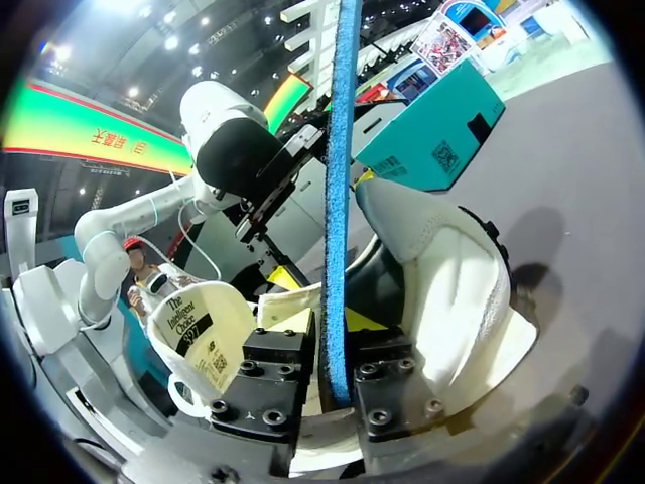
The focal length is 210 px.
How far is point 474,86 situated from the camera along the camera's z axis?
27.5 cm

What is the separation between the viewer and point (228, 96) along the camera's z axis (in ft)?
0.719

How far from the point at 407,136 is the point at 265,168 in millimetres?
221

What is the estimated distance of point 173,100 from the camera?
3.807 metres

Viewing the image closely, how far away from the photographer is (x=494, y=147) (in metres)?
0.249

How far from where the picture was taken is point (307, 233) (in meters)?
2.602

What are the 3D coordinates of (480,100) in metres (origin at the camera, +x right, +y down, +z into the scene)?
(0.302, -0.261, 0.280)

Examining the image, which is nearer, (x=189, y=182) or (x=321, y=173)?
(x=189, y=182)

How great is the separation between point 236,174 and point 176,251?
10.406ft

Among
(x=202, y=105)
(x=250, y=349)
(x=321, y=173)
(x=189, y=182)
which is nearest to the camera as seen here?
(x=250, y=349)

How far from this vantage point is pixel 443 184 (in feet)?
0.982

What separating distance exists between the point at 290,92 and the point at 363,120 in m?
4.997

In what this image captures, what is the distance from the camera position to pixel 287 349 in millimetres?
71

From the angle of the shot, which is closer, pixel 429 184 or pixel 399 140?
pixel 399 140

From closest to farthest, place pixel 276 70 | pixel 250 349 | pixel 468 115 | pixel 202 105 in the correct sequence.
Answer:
pixel 250 349 → pixel 202 105 → pixel 468 115 → pixel 276 70

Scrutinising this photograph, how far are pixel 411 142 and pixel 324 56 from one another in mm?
8246

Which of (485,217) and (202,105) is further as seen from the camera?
(202,105)

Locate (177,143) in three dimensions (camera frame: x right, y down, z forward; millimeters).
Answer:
(-4497, -2670, 4871)

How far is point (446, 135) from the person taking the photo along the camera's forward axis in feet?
0.930

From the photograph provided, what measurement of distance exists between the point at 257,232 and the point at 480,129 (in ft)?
1.337

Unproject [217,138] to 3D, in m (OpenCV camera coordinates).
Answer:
(-0.083, -0.071, 0.135)

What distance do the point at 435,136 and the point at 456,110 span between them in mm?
81

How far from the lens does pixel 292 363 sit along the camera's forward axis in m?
0.069
